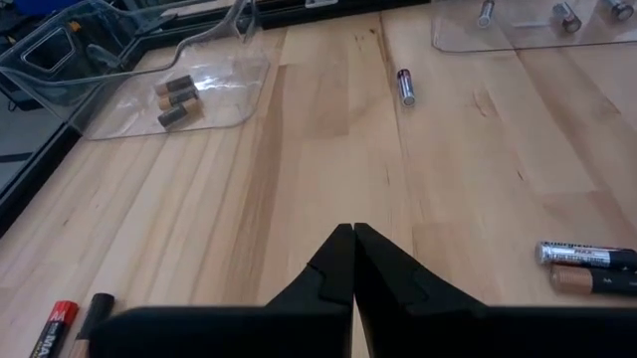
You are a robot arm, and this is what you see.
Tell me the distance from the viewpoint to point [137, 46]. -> ~0.518 m
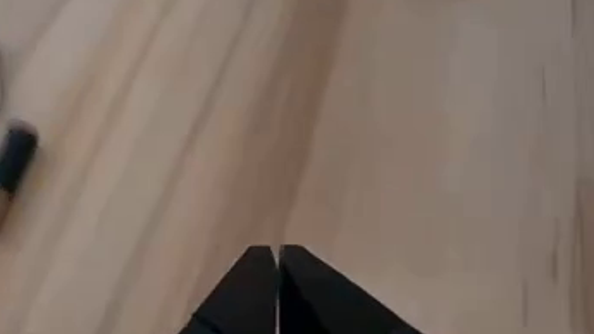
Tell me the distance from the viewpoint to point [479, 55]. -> ~0.285 m
